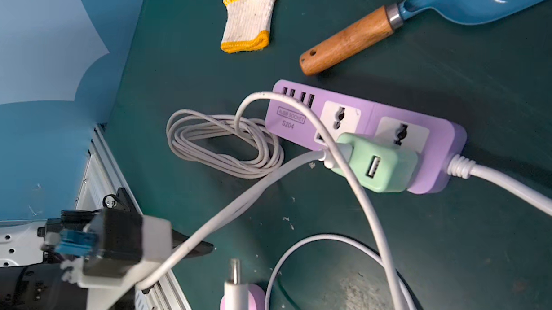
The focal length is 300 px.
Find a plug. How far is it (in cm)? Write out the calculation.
Location: (382, 165)
Edge pixels: (347, 159), (413, 175)
Apparent span = sqrt((413 - 347)^2 + (175 - 159)^2) = 68 px
Real span ≈ 4.1 cm
Distance = focal length * real span / apparent span = 300 * 4.1 / 68 = 18.1 cm
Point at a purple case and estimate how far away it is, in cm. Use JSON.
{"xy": [418, 131], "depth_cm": 20.0}
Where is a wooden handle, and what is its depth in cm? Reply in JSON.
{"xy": [371, 28], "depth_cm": 24.5}
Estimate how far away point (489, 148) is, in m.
0.202
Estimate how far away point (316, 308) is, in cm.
28.9
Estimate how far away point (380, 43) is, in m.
0.257
